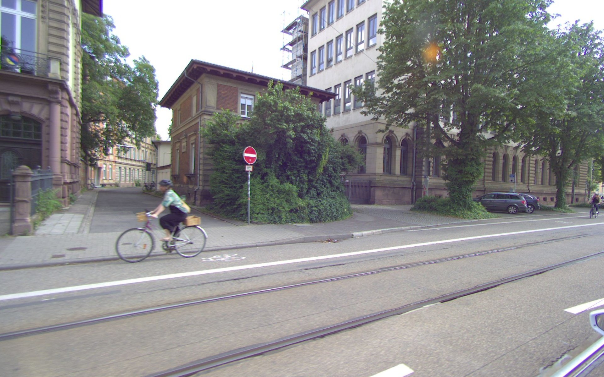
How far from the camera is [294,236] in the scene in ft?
31.0

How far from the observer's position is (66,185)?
1352 centimetres

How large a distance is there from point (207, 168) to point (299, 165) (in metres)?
6.36

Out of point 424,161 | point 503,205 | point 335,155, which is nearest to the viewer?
point 335,155

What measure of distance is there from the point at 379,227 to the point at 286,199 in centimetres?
376

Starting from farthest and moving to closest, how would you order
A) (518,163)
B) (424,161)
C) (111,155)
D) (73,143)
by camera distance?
(111,155) > (518,163) > (424,161) > (73,143)

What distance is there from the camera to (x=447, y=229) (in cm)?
1192

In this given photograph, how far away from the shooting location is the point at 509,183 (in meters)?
34.9

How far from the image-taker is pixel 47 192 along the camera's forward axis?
11539 millimetres

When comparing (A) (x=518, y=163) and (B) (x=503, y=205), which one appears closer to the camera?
(B) (x=503, y=205)

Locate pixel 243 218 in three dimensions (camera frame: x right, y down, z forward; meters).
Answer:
(-2.32, 1.00, 11.77)

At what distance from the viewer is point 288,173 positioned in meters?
12.9

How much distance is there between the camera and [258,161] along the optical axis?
12687 mm

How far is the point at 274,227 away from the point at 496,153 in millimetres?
31531

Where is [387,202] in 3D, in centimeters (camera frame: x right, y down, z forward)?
(657, 88, 2445)

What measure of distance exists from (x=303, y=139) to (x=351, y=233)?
14.9 feet

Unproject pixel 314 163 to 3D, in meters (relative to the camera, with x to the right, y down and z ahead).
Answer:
(0.45, -1.13, 13.54)

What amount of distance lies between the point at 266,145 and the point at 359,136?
48.1ft

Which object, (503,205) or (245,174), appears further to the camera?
(503,205)

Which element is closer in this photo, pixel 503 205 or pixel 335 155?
pixel 335 155

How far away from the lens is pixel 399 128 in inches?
1006

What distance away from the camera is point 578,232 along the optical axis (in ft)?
37.5

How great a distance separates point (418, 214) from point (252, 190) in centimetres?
1000
